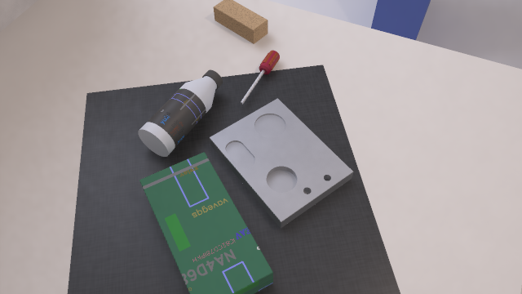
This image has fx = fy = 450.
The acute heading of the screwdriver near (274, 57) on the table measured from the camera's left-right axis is 64 deg.
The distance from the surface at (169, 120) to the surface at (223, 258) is 21.2 centimetres.
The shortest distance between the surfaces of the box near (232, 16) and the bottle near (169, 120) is 12.2 centimetres.
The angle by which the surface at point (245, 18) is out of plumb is 90 deg.
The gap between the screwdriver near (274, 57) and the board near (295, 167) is 2.9 centimetres.
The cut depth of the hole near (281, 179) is 0.9 centimetres.
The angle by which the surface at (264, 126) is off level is 0 deg.
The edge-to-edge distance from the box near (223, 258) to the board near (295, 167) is 2.4 centimetres.
